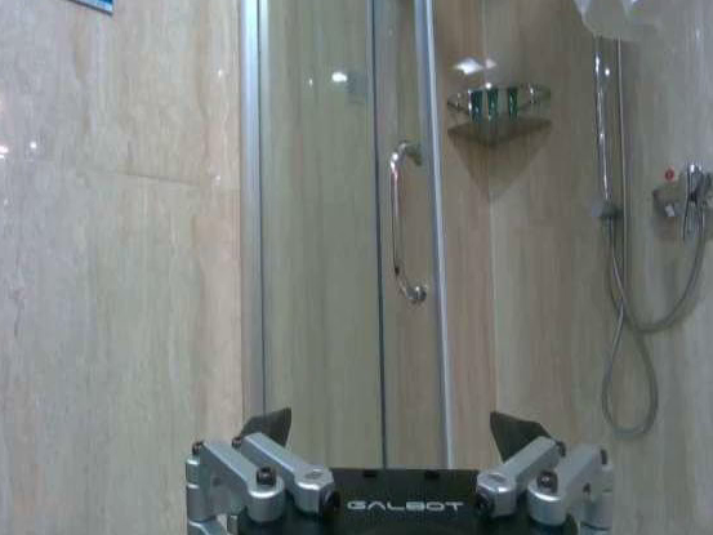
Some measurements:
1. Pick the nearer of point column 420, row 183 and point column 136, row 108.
Point column 420, row 183.
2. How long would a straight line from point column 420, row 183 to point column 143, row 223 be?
About 502mm.
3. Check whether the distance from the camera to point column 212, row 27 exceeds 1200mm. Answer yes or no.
No.
